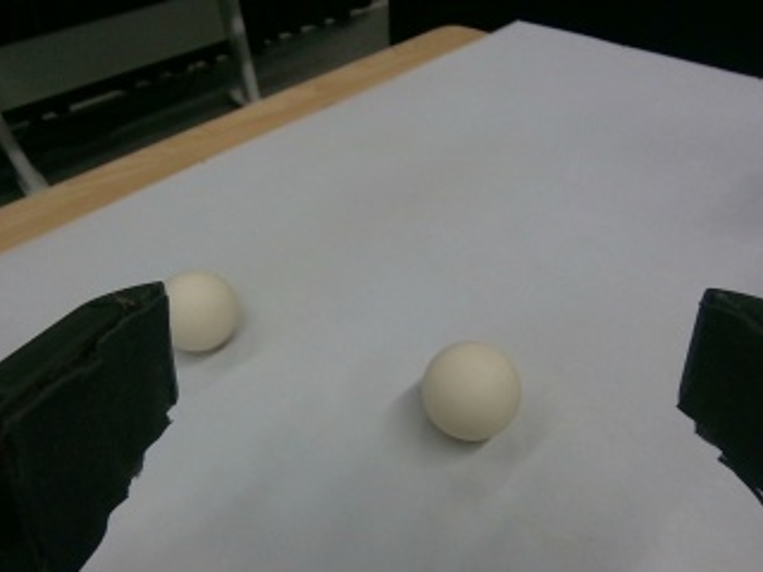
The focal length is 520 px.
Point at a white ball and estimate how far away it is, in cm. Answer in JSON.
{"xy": [473, 389], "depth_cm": 19.7}
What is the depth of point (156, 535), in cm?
19.7
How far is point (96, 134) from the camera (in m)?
1.763
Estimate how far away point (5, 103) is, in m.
1.375
